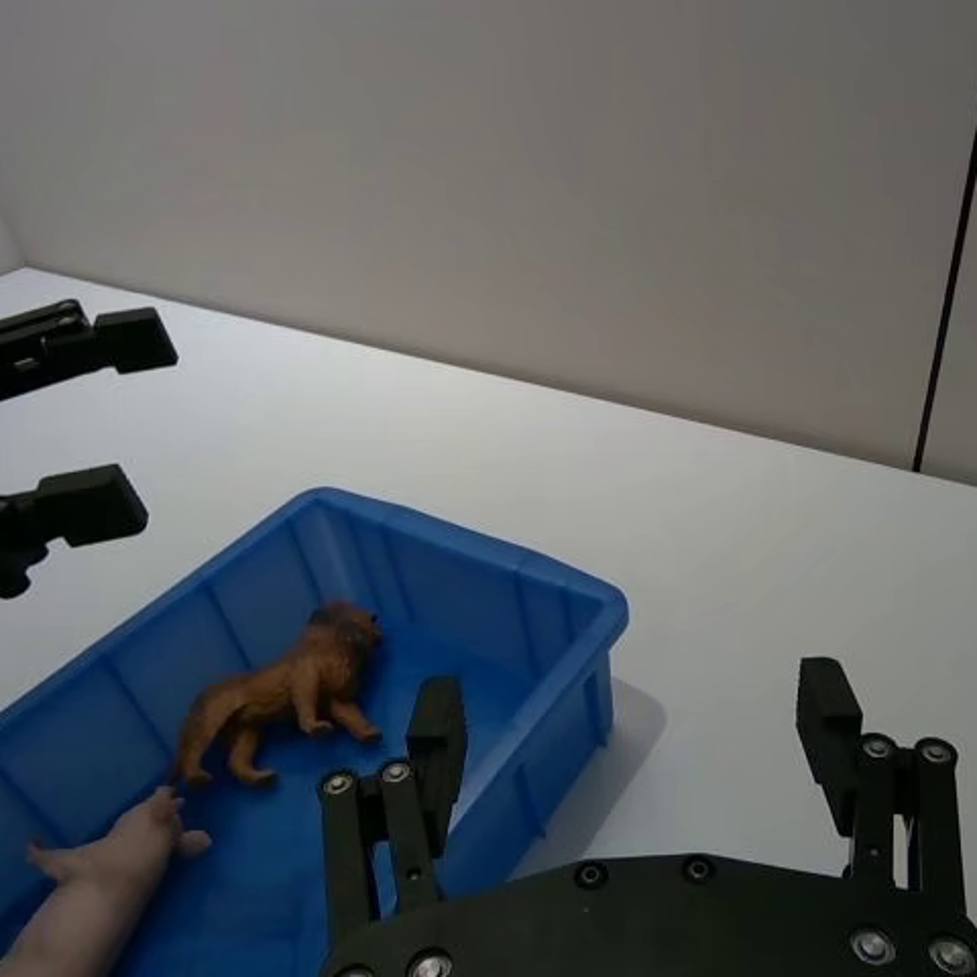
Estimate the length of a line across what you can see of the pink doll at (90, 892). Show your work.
Actual size ≈ 4.6 cm
Opposite edges: (34, 849), (135, 927)
Size in the image = √((135 - 34)² + (927 - 849)²) = 128 px
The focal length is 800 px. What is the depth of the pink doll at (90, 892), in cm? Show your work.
Distance = focal length · actual size / size in the image = 800 · 4.6 / 128 = 28.7 cm
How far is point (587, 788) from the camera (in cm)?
32.5
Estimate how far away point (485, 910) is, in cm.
11.1
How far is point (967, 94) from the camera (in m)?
0.364
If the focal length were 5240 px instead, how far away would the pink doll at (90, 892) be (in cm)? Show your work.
Distance = focal length · actual size / size in the image = 5240 · 4.6 / 128 = 188.3 cm
